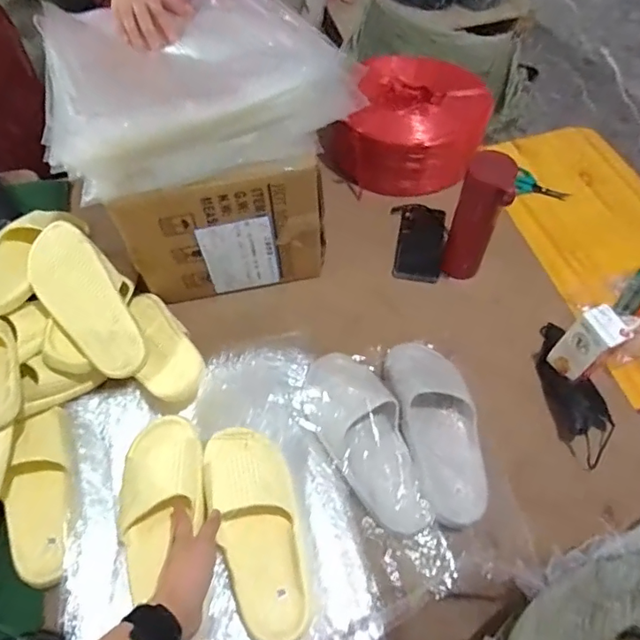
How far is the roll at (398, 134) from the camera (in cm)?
96.4
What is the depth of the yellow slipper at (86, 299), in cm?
74.5
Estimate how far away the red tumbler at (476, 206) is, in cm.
76.7
